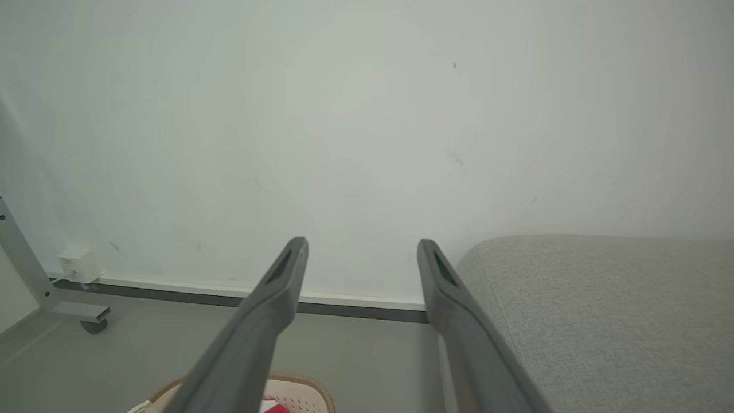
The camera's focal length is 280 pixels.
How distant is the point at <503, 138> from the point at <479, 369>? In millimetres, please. approx. 550mm
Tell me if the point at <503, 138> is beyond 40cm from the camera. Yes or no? yes
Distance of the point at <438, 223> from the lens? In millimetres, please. approx. 615mm
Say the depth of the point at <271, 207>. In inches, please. approx. 25.9in
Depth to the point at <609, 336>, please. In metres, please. approx. 0.257m
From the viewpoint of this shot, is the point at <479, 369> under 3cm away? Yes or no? no
